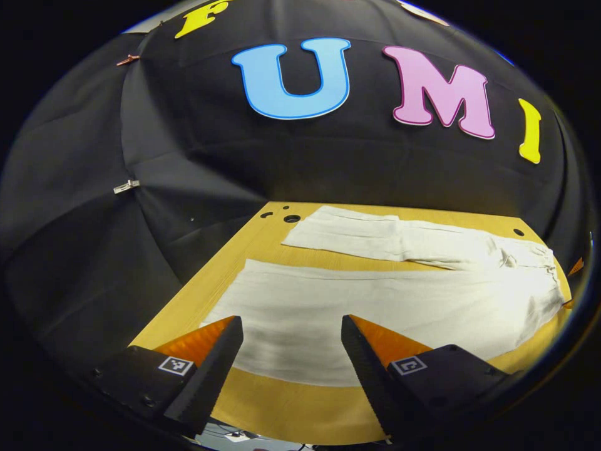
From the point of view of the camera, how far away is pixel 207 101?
0.491m

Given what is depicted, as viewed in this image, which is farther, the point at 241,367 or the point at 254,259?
the point at 254,259

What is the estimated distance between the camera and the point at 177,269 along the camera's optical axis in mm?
745

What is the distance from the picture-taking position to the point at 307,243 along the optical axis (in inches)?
20.47

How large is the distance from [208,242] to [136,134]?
612 millimetres

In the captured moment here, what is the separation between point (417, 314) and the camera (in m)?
0.266

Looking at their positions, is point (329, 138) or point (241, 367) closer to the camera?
point (241, 367)

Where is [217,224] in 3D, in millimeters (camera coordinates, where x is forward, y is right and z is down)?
(779, -343, -6)

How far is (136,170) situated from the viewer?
55.3 centimetres

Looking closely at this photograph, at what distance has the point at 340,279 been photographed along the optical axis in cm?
37.9

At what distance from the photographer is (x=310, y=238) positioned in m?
0.543

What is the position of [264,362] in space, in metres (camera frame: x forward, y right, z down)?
(0.216, -0.049, 0.219)

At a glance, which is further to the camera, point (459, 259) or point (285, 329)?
point (459, 259)

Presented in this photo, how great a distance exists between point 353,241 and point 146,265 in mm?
803

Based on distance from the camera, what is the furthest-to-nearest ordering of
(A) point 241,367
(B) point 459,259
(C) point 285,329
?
(B) point 459,259 > (C) point 285,329 > (A) point 241,367

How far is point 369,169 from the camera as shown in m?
0.578

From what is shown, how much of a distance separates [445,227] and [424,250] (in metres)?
0.175

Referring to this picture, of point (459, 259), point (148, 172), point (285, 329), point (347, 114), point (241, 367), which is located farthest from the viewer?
point (148, 172)

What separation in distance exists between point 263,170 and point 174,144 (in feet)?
1.252

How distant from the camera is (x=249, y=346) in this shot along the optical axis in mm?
245

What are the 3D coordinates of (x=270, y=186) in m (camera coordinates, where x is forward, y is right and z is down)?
(0.725, -0.112, -0.166)

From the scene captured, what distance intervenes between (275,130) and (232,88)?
0.732 feet

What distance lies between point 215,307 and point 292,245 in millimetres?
265
